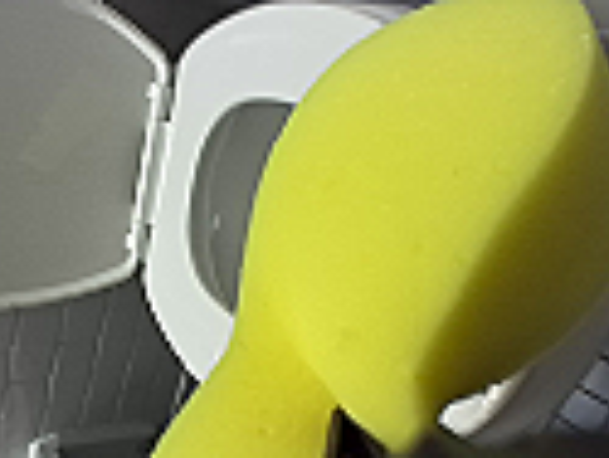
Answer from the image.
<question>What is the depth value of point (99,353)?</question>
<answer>35.4 inches, roughly.</answer>
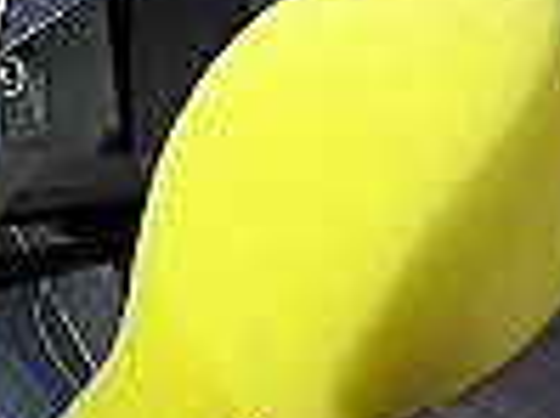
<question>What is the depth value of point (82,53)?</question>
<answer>24.2 inches, roughly.</answer>
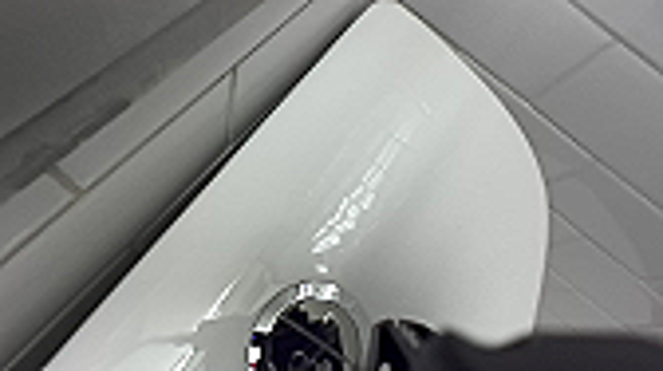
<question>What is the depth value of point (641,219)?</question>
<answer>12.5 inches, roughly.</answer>
